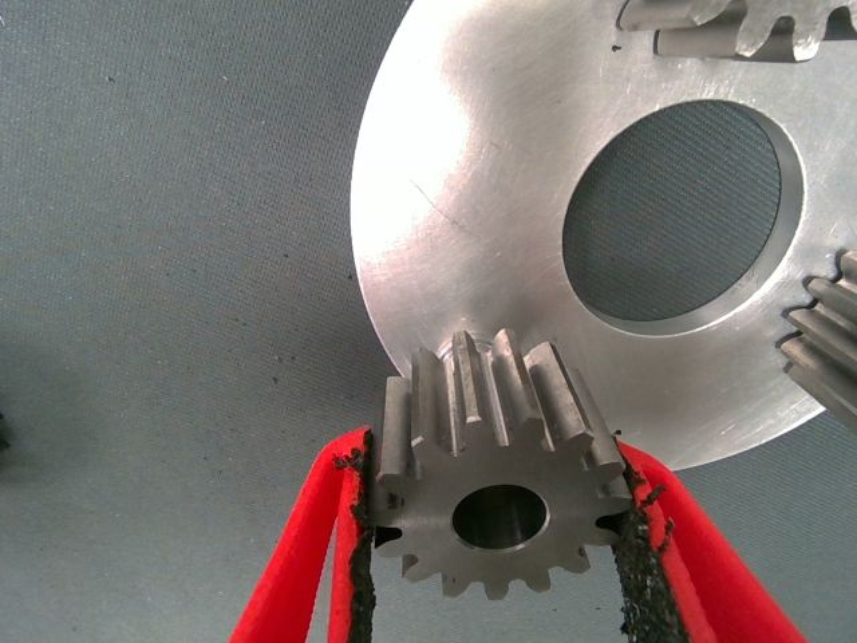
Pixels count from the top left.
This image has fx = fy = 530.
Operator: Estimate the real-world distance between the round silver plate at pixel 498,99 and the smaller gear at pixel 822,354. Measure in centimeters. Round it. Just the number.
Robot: 9
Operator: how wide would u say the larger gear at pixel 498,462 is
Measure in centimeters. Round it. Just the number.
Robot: 4
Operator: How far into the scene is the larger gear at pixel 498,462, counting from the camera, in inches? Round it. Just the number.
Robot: 3
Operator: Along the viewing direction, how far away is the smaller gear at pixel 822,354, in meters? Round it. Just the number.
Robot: 0.12
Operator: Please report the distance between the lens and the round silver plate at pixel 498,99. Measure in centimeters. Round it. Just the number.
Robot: 10
